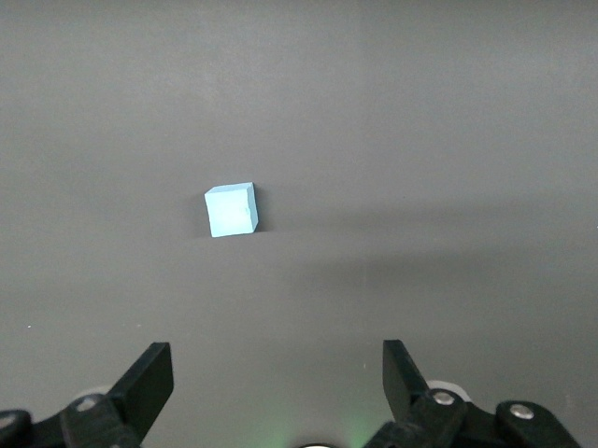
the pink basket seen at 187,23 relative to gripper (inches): can't see any pink basket
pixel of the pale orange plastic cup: not visible
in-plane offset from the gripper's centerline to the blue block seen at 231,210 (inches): 3.4 to the left and 2.2 up
